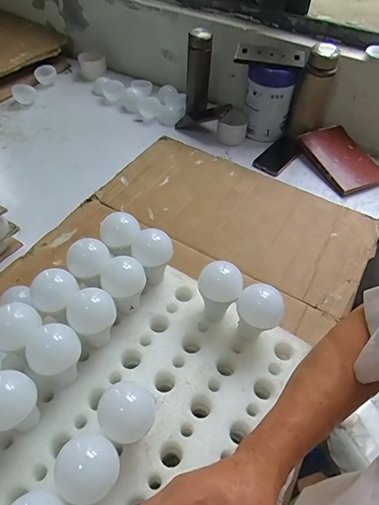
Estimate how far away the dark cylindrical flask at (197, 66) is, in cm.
106.0
